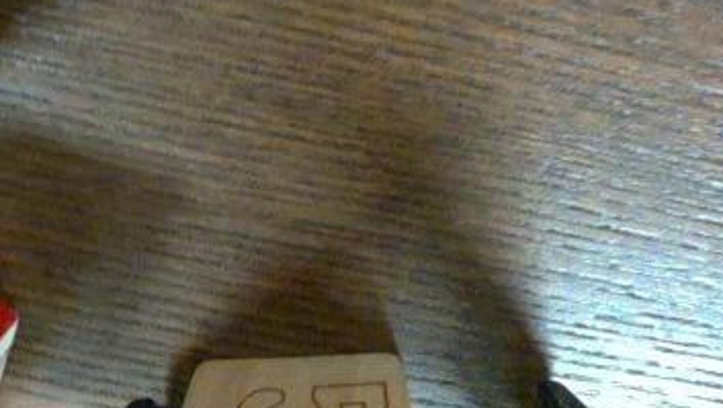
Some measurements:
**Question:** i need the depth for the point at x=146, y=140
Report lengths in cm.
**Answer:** 8.5 cm.

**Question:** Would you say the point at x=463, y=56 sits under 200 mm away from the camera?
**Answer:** Yes.

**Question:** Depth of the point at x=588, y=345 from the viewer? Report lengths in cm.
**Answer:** 9.6 cm.

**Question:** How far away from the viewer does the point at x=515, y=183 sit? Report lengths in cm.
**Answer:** 8.8 cm.

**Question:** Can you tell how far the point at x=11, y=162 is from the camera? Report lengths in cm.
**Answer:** 8.6 cm.

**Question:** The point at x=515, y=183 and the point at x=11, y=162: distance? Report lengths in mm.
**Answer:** 66 mm.

